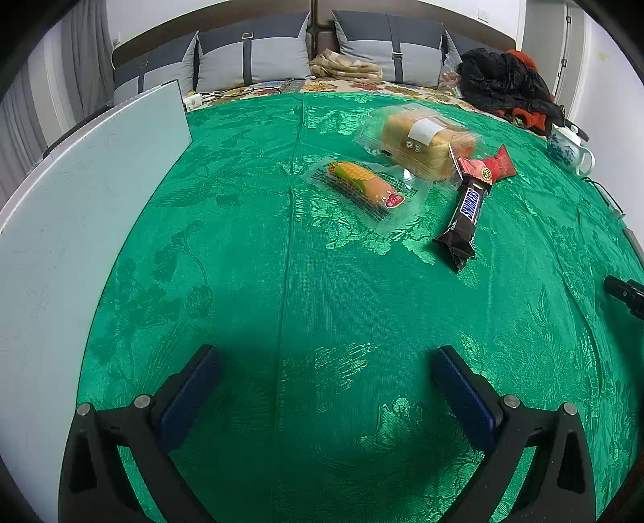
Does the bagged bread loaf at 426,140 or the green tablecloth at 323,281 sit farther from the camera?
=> The bagged bread loaf
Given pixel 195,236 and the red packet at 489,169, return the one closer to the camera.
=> Pixel 195,236
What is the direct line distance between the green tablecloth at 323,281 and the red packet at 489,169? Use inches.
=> Approximately 7.9 in
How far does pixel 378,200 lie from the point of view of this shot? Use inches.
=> Approximately 6.3 in
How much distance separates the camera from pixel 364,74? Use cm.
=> Approximately 79.8 cm
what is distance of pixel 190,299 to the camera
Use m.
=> Approximately 0.130 m
